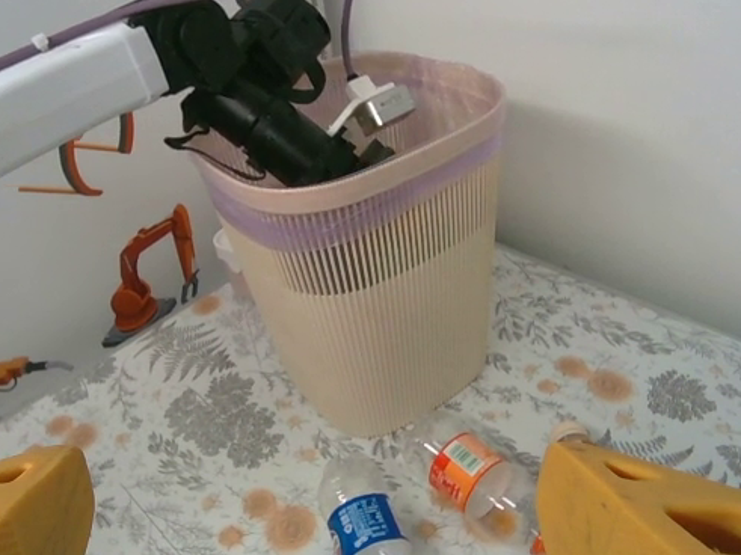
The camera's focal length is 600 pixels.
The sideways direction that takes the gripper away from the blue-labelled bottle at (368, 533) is left.
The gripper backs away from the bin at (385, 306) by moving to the left.
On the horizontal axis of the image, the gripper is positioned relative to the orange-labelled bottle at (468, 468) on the left.
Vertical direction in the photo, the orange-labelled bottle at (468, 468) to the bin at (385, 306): up.
